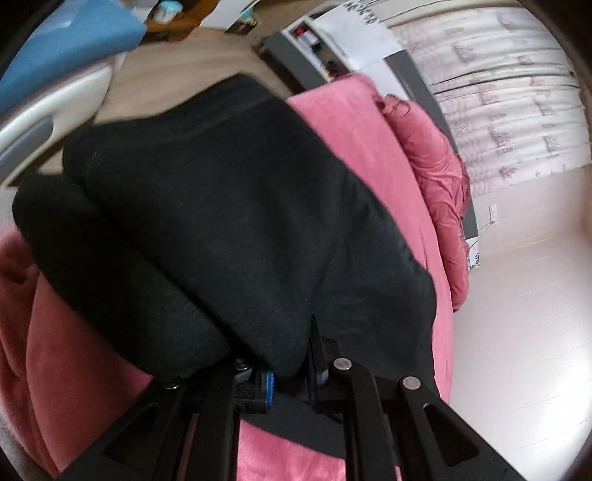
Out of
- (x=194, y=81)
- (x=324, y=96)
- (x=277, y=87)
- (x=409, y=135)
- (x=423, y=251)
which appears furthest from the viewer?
(x=277, y=87)

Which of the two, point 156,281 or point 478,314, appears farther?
point 478,314

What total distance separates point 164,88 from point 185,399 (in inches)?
38.96

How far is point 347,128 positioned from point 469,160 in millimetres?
1922

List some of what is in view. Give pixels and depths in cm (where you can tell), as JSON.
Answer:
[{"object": "blue cloth", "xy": [70, 41]}, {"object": "bunched pink duvet", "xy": [437, 185], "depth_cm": 103.7}, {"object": "white patterned curtain", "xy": [511, 104]}, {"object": "black pants", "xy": [222, 207]}, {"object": "pink bed cover", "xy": [370, 155], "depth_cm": 41.0}, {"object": "pale floor", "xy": [518, 333]}]

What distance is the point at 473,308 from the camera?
72.14 inches

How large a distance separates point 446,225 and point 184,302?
1469mm

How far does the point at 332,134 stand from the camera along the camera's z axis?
0.310 metres

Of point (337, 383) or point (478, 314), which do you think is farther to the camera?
point (478, 314)

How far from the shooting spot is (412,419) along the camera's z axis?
0.045 m

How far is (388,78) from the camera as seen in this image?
3.923 ft

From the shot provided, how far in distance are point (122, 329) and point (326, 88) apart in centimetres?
59.3

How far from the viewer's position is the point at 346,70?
3.913 feet

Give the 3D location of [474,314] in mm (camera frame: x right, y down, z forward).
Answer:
(1926, 584, 1782)

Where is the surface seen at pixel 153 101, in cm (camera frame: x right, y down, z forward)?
(-48.9, -56.0, 55.5)

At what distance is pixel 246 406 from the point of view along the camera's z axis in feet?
0.207

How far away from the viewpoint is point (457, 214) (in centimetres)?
117.9

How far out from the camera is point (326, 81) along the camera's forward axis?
1.150 metres
